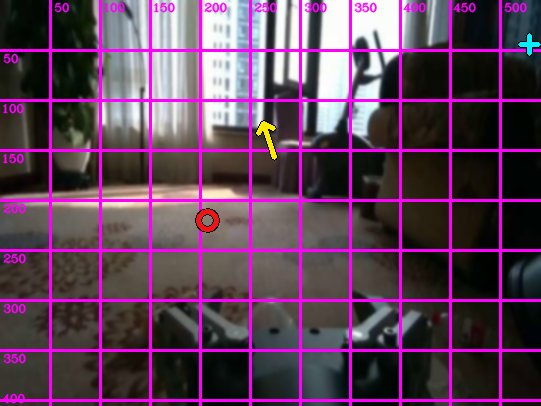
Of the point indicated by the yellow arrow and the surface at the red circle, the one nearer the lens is the surface at the red circle.
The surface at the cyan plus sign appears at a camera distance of 2.9 metres.
